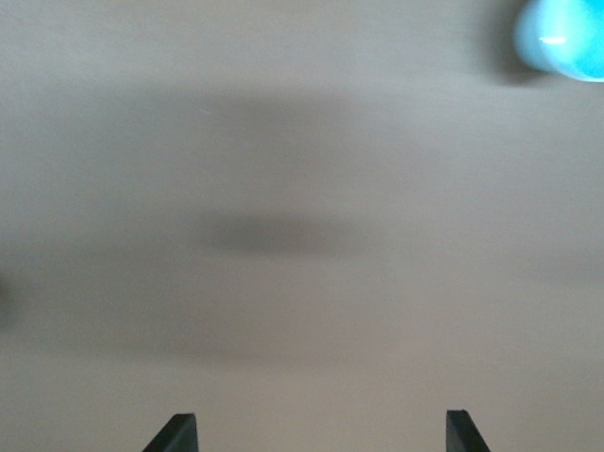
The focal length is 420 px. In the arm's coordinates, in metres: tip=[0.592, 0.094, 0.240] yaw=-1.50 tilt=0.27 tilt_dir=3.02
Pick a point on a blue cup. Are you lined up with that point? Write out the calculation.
Blue cup: pixel (590, 40)
Going straight down, the gripper lands at: (350, 228)
Gap right in the picture: about 0.186 m
Gap up in the picture: about 0.154 m
Picture right, in the arm's axes = (cos(yaw), sin(yaw)) = (cos(-1.50), sin(-1.50)) = (0.071, -0.997)
Picture up, in the arm's axes = (-sin(yaw), cos(yaw)) = (0.997, 0.071)
Move = gap right * picture right + gap up * picture up = 0.186 * (0.071, -0.997) + 0.154 * (0.997, 0.071) = (0.167, -0.175) m
New position = tip + move = (0.592, 0.094) + (0.167, -0.175) = (0.759, -0.081) m
Length of the move = sqrt(0.167^2 + (-0.175)^2) = 0.242 m
Lined up (within 0.02 m)? 0.242 >= 0.02, so no
